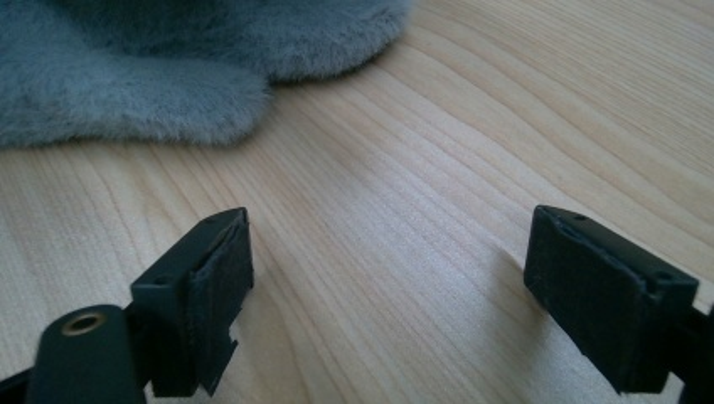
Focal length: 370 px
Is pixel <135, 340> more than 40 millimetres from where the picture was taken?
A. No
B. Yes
B
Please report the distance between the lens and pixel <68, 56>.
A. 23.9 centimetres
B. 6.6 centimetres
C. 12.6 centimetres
C
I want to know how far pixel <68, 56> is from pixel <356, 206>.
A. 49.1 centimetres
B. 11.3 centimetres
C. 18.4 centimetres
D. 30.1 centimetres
B
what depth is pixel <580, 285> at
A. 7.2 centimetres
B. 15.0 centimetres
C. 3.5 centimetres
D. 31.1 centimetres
A
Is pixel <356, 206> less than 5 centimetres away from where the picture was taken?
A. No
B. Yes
A
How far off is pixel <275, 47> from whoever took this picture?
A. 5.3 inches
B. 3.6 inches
A
